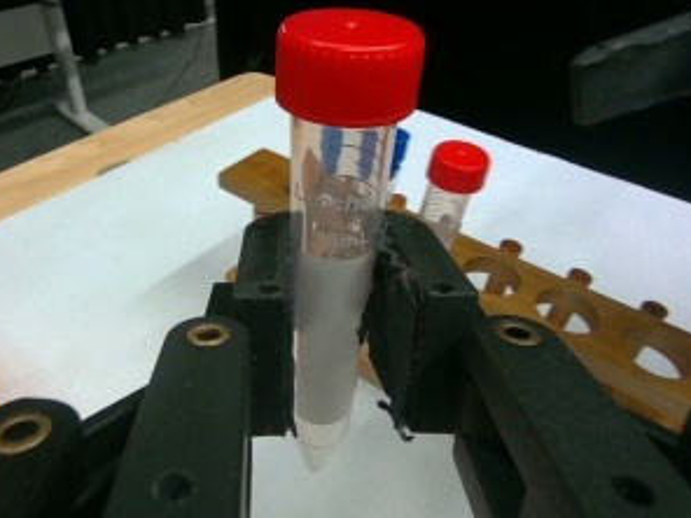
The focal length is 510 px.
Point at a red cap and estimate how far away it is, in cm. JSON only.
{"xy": [351, 50], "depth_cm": 6.4}
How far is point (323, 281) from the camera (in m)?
0.087
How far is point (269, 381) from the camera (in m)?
0.079
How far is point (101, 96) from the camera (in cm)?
194.0
